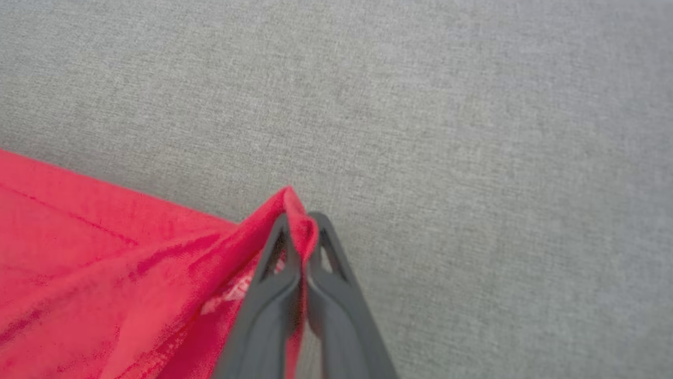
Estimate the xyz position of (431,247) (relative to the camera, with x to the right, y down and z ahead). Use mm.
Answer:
(43, 27, 177)

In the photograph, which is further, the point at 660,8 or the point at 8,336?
the point at 660,8

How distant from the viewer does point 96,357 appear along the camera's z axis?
0.153 metres

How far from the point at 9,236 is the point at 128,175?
6.5cm

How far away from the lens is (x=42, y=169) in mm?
179

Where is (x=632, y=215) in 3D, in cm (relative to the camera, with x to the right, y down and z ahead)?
(13.6, 1.2, 18.3)

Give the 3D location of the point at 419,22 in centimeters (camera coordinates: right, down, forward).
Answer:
(4.9, -9.9, 23.1)

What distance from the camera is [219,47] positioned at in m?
0.223

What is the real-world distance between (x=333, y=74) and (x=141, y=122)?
0.366 feet

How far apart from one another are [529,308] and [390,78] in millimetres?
132

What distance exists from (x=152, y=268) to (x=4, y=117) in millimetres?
149

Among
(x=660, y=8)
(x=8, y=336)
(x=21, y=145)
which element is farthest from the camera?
(x=660, y=8)

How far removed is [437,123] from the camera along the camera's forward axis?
0.201 meters

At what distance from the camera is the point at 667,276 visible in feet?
0.568

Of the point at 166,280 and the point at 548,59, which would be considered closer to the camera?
the point at 166,280

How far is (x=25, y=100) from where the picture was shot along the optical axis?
21.1 cm

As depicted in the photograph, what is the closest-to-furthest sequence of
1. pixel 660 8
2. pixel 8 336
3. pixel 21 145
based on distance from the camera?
pixel 8 336
pixel 21 145
pixel 660 8

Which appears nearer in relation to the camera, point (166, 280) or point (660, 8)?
point (166, 280)

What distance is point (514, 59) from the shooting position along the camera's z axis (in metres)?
0.218

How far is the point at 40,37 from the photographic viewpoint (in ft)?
0.759

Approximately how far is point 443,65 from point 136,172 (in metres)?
0.177

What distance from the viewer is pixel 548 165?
0.631 feet

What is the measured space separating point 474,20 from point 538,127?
7.7cm
